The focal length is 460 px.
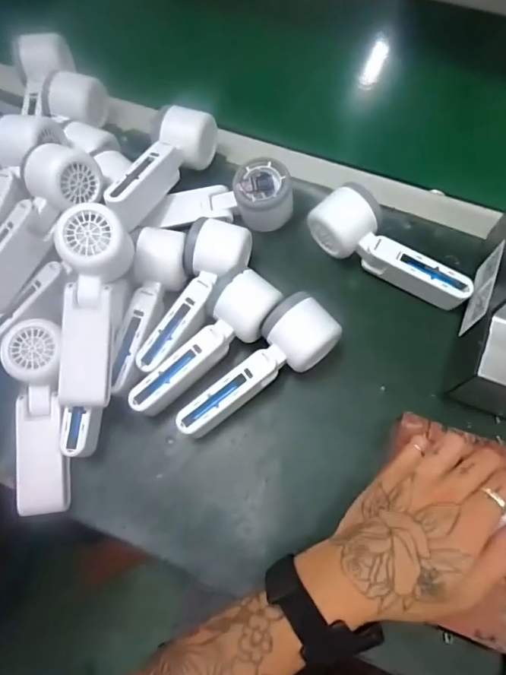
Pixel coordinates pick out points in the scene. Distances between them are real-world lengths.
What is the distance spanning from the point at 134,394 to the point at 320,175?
1.042 ft

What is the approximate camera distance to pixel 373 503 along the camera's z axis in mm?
338

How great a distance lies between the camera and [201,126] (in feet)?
1.569

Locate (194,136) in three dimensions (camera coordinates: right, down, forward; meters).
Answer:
(-0.060, -0.206, 0.475)

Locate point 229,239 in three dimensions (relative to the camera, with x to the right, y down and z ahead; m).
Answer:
(-0.022, -0.094, 0.443)

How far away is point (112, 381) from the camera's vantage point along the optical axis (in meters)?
0.405

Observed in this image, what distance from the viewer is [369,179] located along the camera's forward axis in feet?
1.693

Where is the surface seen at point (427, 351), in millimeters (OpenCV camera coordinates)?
(167, 13, 445)

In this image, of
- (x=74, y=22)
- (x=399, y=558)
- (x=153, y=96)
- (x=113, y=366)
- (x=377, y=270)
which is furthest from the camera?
(x=153, y=96)

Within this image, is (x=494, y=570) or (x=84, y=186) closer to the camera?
(x=494, y=570)

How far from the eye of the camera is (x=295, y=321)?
1.330ft

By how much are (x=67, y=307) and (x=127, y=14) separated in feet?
2.760

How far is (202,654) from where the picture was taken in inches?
12.25

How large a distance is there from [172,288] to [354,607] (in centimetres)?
30.5

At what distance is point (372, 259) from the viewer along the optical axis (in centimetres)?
45.0

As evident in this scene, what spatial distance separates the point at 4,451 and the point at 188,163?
0.341 meters

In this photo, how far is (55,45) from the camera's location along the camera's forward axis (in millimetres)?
532

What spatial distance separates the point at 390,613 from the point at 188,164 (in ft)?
1.428

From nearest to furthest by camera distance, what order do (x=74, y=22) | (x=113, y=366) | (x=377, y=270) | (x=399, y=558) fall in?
1. (x=399, y=558)
2. (x=113, y=366)
3. (x=377, y=270)
4. (x=74, y=22)

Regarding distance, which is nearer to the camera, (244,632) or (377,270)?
(244,632)

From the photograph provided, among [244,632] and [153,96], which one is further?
[153,96]

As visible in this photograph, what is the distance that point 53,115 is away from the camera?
51.5 centimetres

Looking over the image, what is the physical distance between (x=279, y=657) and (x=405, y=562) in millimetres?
102
